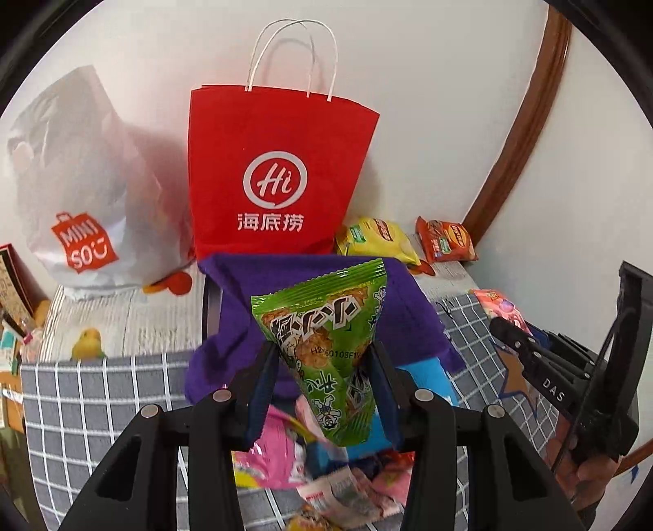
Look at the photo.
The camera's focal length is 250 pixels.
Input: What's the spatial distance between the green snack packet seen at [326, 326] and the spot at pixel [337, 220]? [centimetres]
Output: 29.9 centimetres
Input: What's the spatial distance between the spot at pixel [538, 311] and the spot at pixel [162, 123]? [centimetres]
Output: 87.8 centimetres
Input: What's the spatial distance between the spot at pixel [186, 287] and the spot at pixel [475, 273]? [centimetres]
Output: 74.7 centimetres
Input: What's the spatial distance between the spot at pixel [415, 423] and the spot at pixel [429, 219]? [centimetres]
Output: 63.5 centimetres
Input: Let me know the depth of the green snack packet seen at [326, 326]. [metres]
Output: 0.099 metres
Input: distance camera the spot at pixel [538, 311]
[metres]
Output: 0.466 metres
